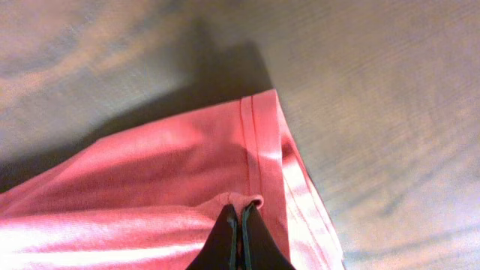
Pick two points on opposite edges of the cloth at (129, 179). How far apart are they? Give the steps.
Physical size ≈ 18.8 cm
Edge pixels: (30, 179), (310, 179)
Apparent size = 310 - 30 = 280 px
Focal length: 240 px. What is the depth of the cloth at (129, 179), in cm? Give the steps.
Distance from the camera = focal length * physical size / apparent size = 240 * 18.8 / 280 = 16.1 cm
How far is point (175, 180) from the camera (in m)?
0.16
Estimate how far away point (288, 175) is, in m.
0.17
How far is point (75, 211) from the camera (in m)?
0.16
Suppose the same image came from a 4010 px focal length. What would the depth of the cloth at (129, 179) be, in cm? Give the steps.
Distance from the camera = focal length * physical size / apparent size = 4010 * 18.8 / 280 = 269.2 cm
